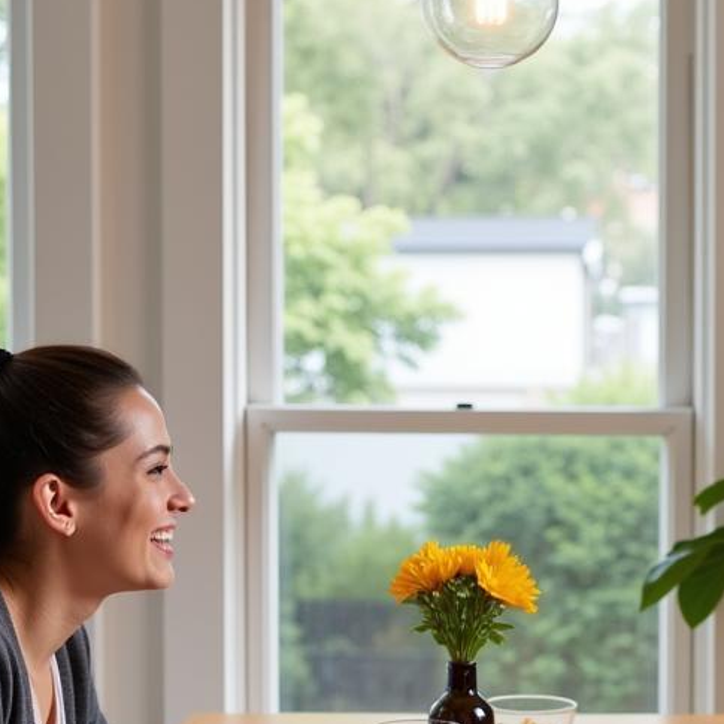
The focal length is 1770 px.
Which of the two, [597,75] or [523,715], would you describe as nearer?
[523,715]

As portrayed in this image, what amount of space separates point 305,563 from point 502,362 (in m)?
0.56

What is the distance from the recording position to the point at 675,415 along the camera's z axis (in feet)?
11.1

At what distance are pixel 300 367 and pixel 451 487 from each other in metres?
0.38

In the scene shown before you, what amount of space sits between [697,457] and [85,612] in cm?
176

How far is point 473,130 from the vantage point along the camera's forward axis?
11.5 feet

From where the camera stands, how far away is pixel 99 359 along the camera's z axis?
1.88m

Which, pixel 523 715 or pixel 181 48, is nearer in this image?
pixel 523 715

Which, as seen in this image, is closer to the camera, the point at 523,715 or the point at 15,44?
the point at 523,715

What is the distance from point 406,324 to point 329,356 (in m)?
0.17

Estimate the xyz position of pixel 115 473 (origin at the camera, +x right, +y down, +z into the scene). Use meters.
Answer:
(-0.25, 0.11, 1.83)

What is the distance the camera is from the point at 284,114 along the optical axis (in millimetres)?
3527

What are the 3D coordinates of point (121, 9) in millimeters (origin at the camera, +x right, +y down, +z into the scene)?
(-445, -655, 3406)

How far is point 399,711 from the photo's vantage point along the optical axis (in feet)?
11.3

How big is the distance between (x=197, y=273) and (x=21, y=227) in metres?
0.41

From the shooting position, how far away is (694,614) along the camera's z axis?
9.77 feet

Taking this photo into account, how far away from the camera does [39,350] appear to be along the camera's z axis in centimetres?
188

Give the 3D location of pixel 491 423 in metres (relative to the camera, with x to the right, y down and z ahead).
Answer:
(0.25, 0.12, 3.44)

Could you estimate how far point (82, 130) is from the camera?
3.36m

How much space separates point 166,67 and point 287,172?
32 centimetres

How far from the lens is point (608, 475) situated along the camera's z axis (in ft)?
11.2
